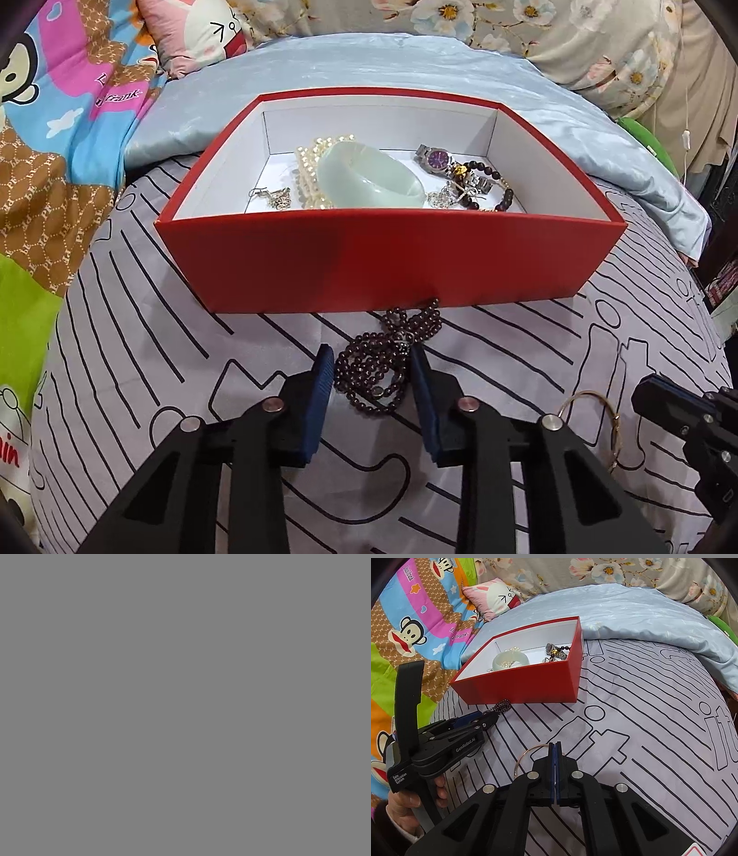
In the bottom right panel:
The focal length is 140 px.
Pixel (616, 777) is at a depth of 0.12 meters.
The straight-line distance between pixel (646, 736) and pixel (540, 719) is 0.13 meters.
Pixel (600, 709) lies at roughly 0.17 meters from the camera.
